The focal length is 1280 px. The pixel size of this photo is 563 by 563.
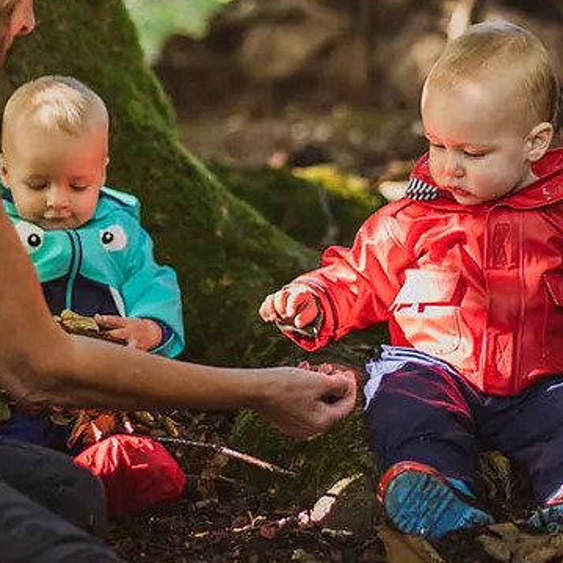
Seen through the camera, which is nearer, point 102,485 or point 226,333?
point 102,485

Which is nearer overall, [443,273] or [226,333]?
[443,273]

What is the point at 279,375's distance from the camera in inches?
122

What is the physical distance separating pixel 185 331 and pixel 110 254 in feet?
2.11

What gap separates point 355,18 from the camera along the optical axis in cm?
991

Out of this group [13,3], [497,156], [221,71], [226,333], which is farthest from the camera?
[221,71]

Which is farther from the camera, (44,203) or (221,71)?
(221,71)

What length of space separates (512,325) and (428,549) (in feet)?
2.78

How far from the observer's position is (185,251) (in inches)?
186

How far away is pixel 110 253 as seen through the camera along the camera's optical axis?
399 centimetres

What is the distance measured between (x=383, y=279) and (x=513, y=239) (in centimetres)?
43

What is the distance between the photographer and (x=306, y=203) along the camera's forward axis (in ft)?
19.3

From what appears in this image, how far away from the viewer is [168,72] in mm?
10209

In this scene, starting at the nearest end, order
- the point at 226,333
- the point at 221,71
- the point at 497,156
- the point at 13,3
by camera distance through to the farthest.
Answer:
the point at 13,3 → the point at 497,156 → the point at 226,333 → the point at 221,71

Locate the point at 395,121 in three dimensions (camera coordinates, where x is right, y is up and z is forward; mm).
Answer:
(829, 1158, 9214)

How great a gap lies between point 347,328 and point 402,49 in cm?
593

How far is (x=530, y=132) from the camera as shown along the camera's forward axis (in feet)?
12.1

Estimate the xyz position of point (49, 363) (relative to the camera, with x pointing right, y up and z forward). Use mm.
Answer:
(-500, -175, 2773)

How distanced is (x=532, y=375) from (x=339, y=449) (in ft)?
1.96

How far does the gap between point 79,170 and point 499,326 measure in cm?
133

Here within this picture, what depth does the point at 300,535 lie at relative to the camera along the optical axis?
3.34 metres

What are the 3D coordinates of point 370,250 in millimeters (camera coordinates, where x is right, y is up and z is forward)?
(276, 97, 3948)

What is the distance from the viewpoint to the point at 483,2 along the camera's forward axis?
888 centimetres
